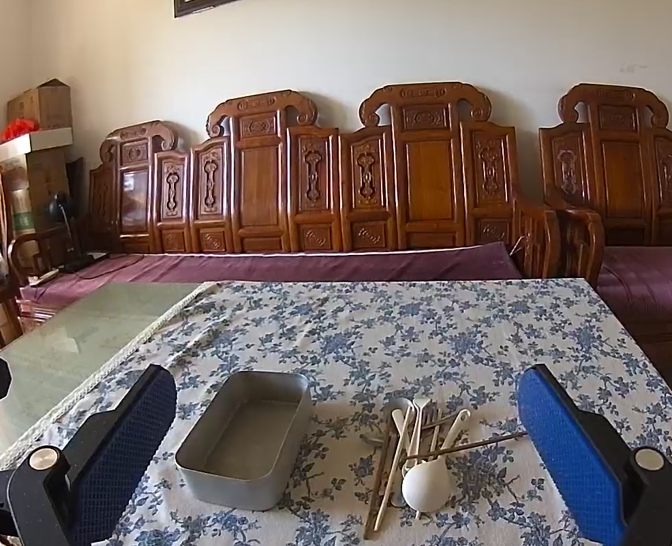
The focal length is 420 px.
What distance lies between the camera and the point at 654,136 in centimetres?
126.5

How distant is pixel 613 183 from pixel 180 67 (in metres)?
1.963

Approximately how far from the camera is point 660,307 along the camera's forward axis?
0.883 m

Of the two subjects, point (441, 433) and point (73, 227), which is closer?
point (441, 433)

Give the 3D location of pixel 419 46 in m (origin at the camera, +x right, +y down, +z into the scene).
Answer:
(0.328, -0.895, 1.473)

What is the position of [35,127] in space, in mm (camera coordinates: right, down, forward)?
(-1620, -755, 1731)

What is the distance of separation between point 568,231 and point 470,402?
2.584 ft

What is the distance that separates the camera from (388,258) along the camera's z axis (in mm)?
1492

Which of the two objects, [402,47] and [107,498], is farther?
[402,47]

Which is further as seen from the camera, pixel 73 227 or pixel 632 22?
pixel 73 227

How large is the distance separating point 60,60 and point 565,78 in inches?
104.11

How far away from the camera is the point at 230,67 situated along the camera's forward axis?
1.676 m

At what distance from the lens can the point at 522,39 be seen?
135.6 centimetres

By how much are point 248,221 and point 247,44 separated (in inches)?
31.26

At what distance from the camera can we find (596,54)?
4.219 feet

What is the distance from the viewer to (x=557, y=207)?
1.112 m

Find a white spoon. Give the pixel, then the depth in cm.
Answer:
(424, 484), 39.4 cm

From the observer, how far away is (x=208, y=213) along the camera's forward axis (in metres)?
1.802
